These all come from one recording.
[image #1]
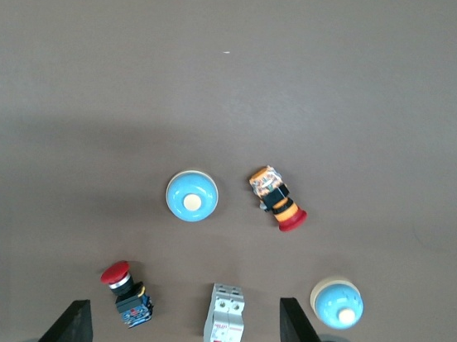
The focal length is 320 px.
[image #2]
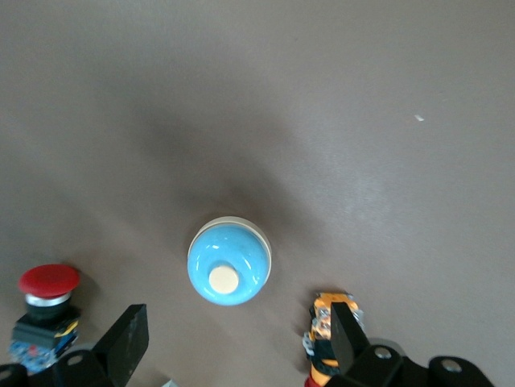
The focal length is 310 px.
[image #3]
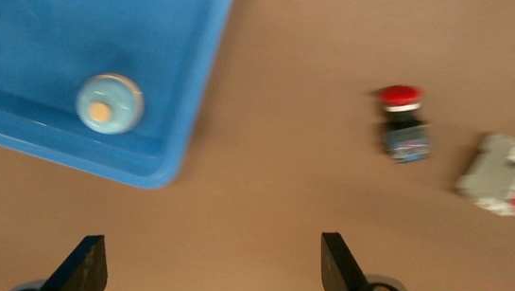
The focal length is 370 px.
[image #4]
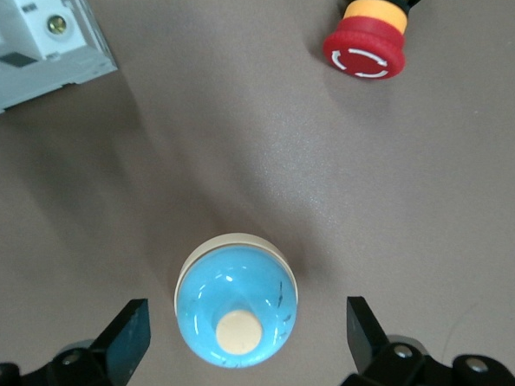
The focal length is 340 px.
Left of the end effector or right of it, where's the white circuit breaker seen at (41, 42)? Confirmed: left.
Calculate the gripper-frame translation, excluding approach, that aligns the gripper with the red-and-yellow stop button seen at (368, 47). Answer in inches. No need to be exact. 2in to the right and 5in up, roughly.
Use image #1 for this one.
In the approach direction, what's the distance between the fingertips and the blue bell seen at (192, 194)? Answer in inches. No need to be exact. 8in more.
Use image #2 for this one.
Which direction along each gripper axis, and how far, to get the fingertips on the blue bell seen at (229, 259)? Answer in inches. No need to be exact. To get to the blue bell seen at (229, 259): 0in to the left, 0in up and 2in forward.
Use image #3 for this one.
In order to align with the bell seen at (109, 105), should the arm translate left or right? Confirmed: left.
